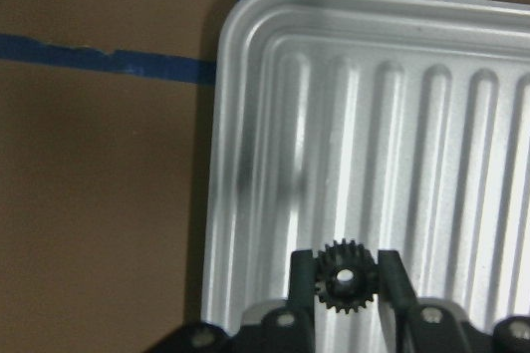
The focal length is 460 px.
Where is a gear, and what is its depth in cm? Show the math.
Location: (347, 268)
Edges: (346, 242), (346, 312)
Size in pixels = 312 - 242 = 70 px
True size: about 2.1 cm
Depth = focal length * true size / size in pixels = 460 * 2.1 / 70 = 13.8 cm
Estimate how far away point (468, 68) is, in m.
0.197
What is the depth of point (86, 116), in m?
0.190
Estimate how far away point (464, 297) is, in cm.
20.7
